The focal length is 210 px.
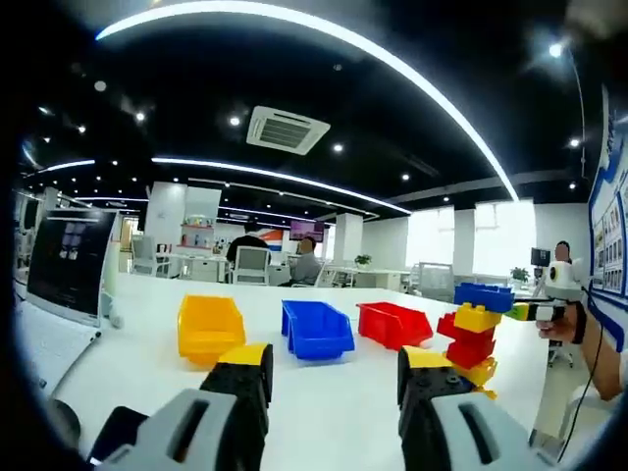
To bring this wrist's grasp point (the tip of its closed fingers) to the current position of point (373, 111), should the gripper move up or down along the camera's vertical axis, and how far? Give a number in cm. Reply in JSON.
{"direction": "up", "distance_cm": 184.2}

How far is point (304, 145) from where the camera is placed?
8.591 feet

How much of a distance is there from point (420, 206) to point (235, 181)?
4857mm

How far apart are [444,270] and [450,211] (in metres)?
3.228

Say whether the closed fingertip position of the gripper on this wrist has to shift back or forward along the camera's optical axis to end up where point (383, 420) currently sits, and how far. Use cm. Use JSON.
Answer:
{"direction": "forward", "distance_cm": 6.1}

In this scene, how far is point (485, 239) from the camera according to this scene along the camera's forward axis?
12.362 feet

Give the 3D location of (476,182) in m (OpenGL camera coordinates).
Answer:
(3.145, 1.513, -3.397)

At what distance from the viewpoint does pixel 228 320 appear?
1.276 feet

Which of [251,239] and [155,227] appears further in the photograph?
[155,227]

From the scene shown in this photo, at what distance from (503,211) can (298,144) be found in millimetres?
4511

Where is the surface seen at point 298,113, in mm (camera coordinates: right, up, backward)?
(-332, 1569, -1928)

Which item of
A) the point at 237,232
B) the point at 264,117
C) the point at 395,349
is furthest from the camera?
the point at 237,232

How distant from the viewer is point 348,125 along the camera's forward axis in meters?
2.494

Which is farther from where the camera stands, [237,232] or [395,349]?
[237,232]

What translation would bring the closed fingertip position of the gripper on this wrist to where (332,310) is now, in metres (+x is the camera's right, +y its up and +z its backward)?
(0.011, -0.078, -0.329)

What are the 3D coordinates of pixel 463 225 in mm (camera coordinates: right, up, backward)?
(3291, 682, -4250)

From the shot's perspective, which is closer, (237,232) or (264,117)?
(264,117)

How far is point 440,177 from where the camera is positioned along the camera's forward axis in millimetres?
3669

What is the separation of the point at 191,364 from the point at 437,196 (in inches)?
204.20

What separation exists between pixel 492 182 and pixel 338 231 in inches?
167.37

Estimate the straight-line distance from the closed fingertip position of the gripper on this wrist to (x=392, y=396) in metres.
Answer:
0.214

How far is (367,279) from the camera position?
4645 mm

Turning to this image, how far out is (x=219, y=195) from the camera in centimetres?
369.9

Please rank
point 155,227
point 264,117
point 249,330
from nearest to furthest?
1. point 249,330
2. point 264,117
3. point 155,227

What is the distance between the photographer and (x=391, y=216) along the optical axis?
5794 mm

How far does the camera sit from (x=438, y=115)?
193.6 centimetres

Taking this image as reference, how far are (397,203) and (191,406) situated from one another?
5690 millimetres
